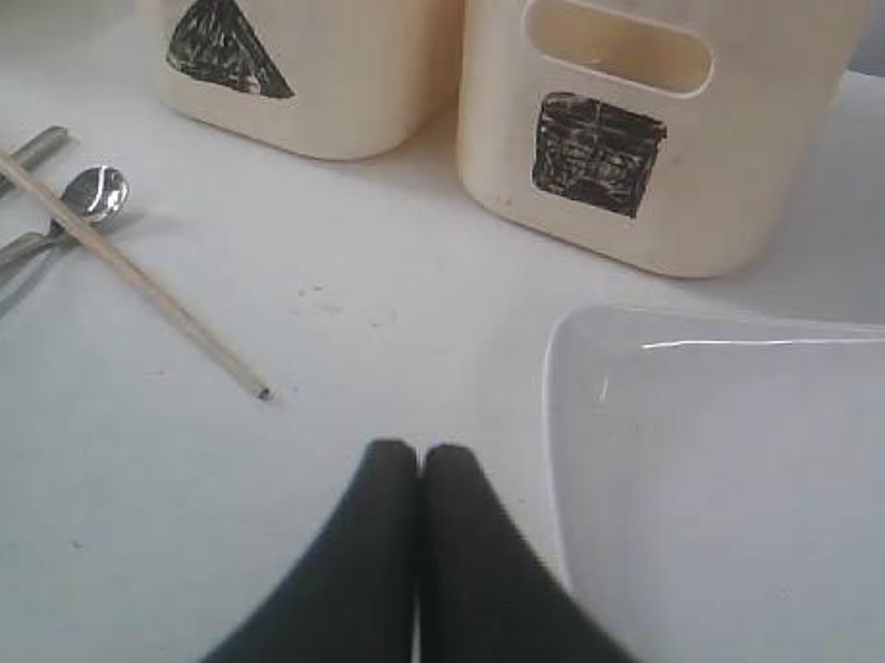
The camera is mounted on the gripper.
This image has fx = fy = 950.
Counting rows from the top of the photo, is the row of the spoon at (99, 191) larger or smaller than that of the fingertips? smaller
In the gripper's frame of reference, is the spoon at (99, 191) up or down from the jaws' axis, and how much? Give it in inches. down: 2.1
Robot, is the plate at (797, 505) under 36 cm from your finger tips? yes
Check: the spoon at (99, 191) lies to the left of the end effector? yes
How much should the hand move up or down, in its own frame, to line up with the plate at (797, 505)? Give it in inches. down: 5.0
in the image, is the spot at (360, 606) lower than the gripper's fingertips yes
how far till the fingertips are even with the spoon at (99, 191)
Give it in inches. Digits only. 12.6
